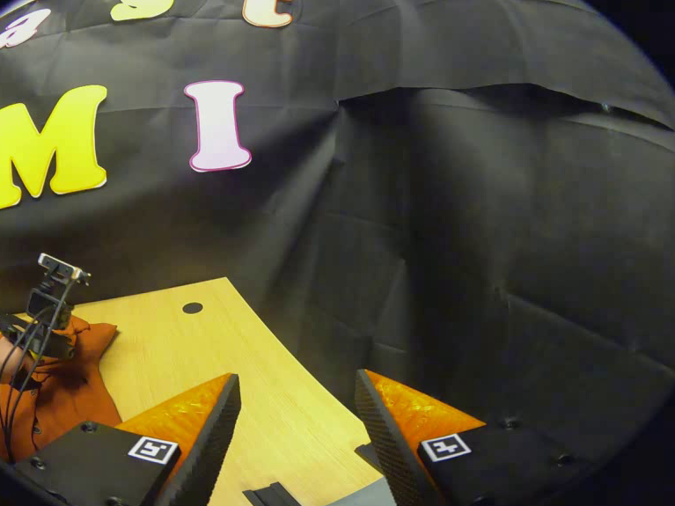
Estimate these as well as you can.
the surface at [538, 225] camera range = 46.0 cm.
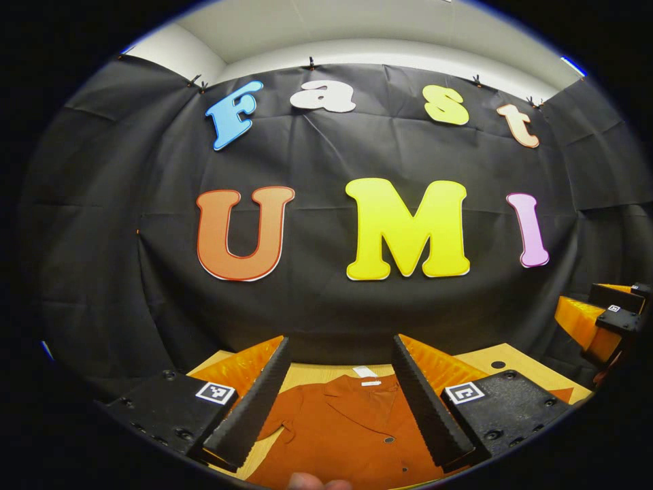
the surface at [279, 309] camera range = 57.5 cm.
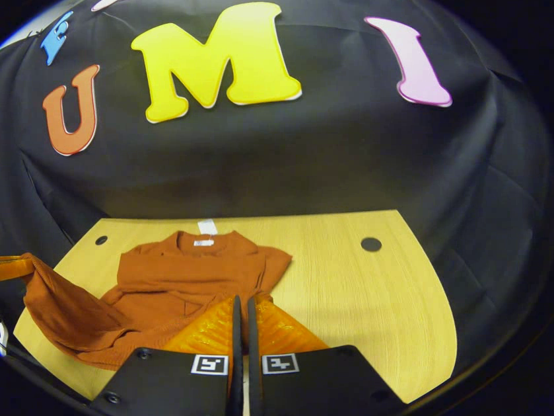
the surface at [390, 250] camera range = 46.4 cm.
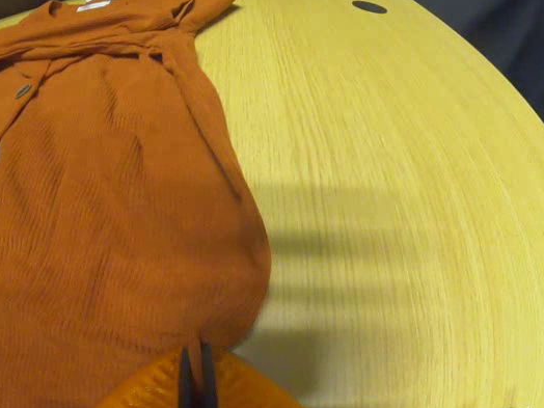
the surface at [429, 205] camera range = 19.9 cm.
